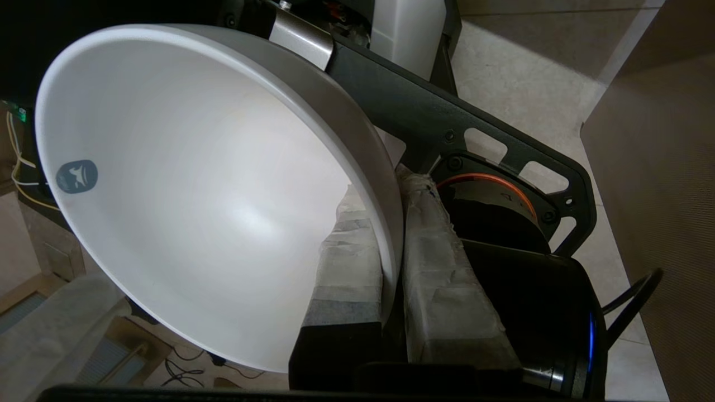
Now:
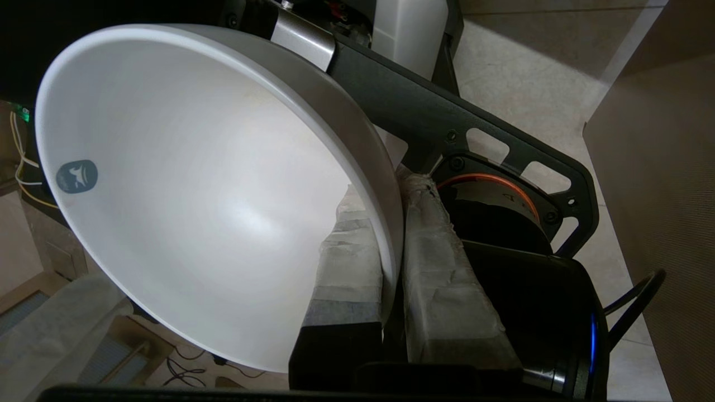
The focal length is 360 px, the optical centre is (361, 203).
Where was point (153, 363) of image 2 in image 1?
[151, 364]
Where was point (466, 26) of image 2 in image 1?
[464, 27]
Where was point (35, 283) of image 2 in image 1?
[32, 284]
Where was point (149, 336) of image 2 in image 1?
[148, 337]
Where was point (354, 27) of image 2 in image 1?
[353, 28]
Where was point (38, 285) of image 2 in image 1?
[36, 286]
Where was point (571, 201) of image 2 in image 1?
[568, 201]
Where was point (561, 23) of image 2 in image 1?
[558, 24]
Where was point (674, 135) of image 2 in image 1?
[670, 136]
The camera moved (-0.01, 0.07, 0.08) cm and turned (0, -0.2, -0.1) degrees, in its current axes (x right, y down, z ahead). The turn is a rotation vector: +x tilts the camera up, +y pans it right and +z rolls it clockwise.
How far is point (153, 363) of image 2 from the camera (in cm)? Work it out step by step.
Match in image 1: (151, 364)
Lens distortion: small
Corrected for the turn = (151, 364) rotated by (0, 0.2, 0.1) degrees = (152, 363)
Disparity in x = 152 - 153 = -1 px, too small to triangulate
Depth ≈ 143.2 cm
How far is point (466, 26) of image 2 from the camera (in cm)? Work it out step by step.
Match in image 1: (464, 27)
Lens distortion: small
Corrected for the turn = (464, 27) rotated by (0, 0.2, 0.1) degrees = (466, 27)
Disparity in y = 27 - 26 = 1 px, too small to triangulate
Depth ≈ 60.2 cm
